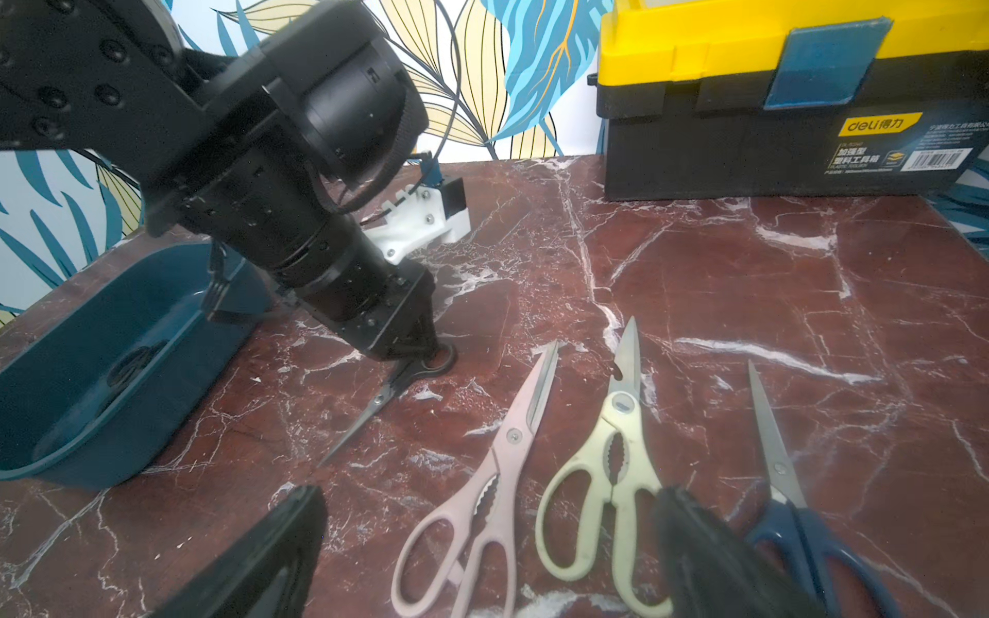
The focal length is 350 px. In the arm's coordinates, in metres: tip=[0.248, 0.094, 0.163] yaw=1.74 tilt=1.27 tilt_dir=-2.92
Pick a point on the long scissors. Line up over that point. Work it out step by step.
Long scissors: pixel (781, 471)
Spot straight below the gripper: (529, 603)
Error right in the picture ≈ 0.162 m
Error up in the picture ≈ 0.059 m
Picture right, in the arm's axes = (cos(yaw), sin(yaw)) = (cos(1.74), sin(1.74)) = (-0.168, 0.986)
Picture up, in the arm's axes = (-sin(yaw), cos(yaw)) = (-0.986, -0.168)
Move = error right * picture right + error up * picture up = 0.162 * (-0.168, 0.986) + 0.059 * (-0.986, -0.168) = (-0.085, 0.150) m
Target = tip + move = (0.248, 0.094) + (-0.085, 0.150) = (0.163, 0.244) m
Distance to move = sqrt((-0.085)^2 + 0.150^2) = 0.172 m
Already lined up (within 0.02 m)? 0.172 >= 0.02, so no
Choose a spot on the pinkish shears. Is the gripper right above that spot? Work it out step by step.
Pinkish shears: pixel (498, 471)
Spot straight below the gripper: (529, 603)
Error right in the picture ≈ -0.016 m
Error up in the picture ≈ 0.068 m
Picture right, in the arm's axes = (cos(yaw), sin(yaw)) = (cos(1.74), sin(1.74)) = (-0.168, 0.986)
Picture up, in the arm's axes = (-sin(yaw), cos(yaw)) = (-0.986, -0.168)
Move = error right * picture right + error up * picture up = -0.016 * (-0.168, 0.986) + 0.068 * (-0.986, -0.168) = (-0.064, -0.027) m
Target = tip + move = (0.248, 0.094) + (-0.064, -0.027) = (0.184, 0.067) m
Distance to move = sqrt((-0.064)^2 + (-0.027)^2) = 0.069 m
Lined up (within 0.02 m)? 0.069 >= 0.02, so no
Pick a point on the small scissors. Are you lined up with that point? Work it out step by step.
Small scissors: pixel (399, 382)
Spot straight below the gripper: (529, 603)
Error right in the picture ≈ -0.105 m
Error up in the picture ≈ 0.147 m
Picture right, in the arm's axes = (cos(yaw), sin(yaw)) = (cos(1.74), sin(1.74)) = (-0.168, 0.986)
Picture up, in the arm's axes = (-sin(yaw), cos(yaw)) = (-0.986, -0.168)
Move = error right * picture right + error up * picture up = -0.105 * (-0.168, 0.986) + 0.147 * (-0.986, -0.168) = (-0.127, -0.128) m
Target = tip + move = (0.248, 0.094) + (-0.127, -0.128) = (0.121, -0.034) m
Distance to move = sqrt((-0.127)^2 + (-0.128)^2) = 0.180 m
Lined up (within 0.02 m)? 0.180 >= 0.02, so no
